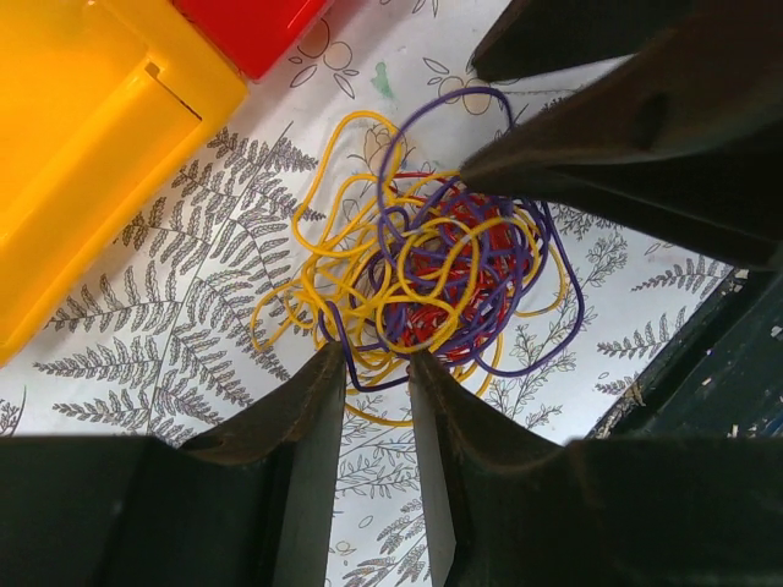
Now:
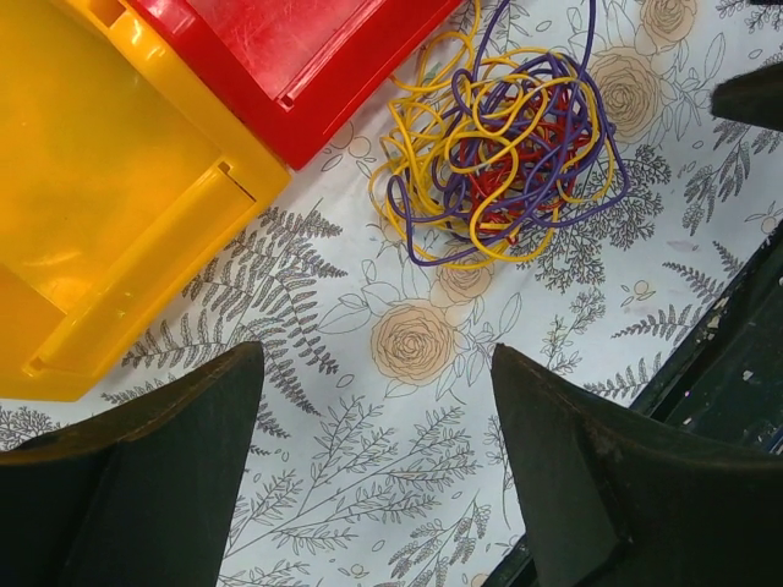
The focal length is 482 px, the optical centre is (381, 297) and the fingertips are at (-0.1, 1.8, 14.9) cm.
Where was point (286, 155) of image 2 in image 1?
[241, 60]
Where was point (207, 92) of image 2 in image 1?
out of view
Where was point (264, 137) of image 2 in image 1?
[206, 28]
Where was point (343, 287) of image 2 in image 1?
[320, 233]
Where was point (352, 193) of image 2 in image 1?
[330, 116]
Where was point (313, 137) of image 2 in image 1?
[275, 32]
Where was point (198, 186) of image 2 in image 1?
[120, 96]
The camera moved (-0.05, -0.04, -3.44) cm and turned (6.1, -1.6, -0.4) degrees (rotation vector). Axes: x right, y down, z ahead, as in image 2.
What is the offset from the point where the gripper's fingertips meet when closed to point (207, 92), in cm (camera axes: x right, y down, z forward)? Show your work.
In image 1: out of view, so can't triangulate
Depth ≈ 13.3 cm
Right of the camera = (x - centre x) · depth / focal length = (207 - 381) · 13.3 / 482 = -4.8 cm
Down from the camera = (y - centre y) · depth / focal length = (92 - 297) · 13.3 / 482 = -5.7 cm
Offset = (right, down, depth) - fingertips = (-4.8, -5.7, 13.3) - (-0.1, 1.8, 14.9) = (-4.7, -7.5, -1.6) cm
Between the fingers? no
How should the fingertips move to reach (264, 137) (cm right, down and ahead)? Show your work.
In image 1: (206, 28)
Lens distortion: small
Corrected for the turn = (206, 28) rotated by (-6.1, 1.6, 0.4) degrees = (231, 93)
Disparity in y = 93 - 137 = -44 px
Pixels from centre = 93 - 297 = -204 px
Depth = (focal length · move down - pixels from centre · move ahead) / disparity = (482 · (-0.04) - (-204) · (-3.44)) / (-44) = (-19.28 - 701.76) / (-44) = -721.04 / (-44) = 16.4 cm
Right of the camera = (x - centre x) · depth / focal length = (264 - 381) · 16.4 / 482 = -4.0 cm
Down from the camera = (y - centre y) · depth / focal length = (137 - 297) · 16.4 / 482 = -5.4 cm
Offset = (right, down, depth) - fingertips = (-4.0, -5.4, 16.4) - (-0.1, 1.8, 14.9) = (-3.9, -7.2, 1.5) cm
Between the fingers? no
